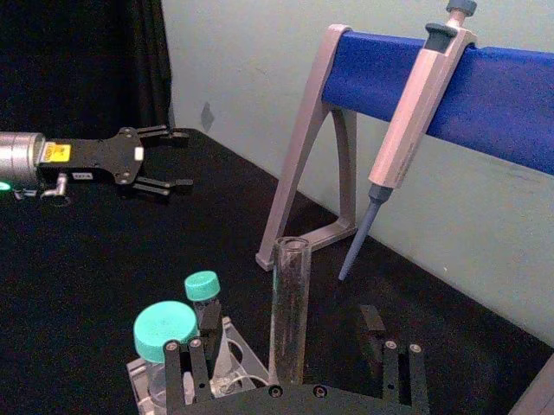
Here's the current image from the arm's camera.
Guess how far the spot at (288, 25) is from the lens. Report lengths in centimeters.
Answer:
The camera is 52.4cm from the spot at (288, 25).
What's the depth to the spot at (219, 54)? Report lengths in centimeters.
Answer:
Around 69.8cm.
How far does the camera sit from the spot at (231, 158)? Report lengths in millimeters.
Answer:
Around 717mm.
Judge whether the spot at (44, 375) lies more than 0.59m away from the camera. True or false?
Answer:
false
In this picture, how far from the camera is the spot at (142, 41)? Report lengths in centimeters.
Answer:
Looks like 83.8cm.
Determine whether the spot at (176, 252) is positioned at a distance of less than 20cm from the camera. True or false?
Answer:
false
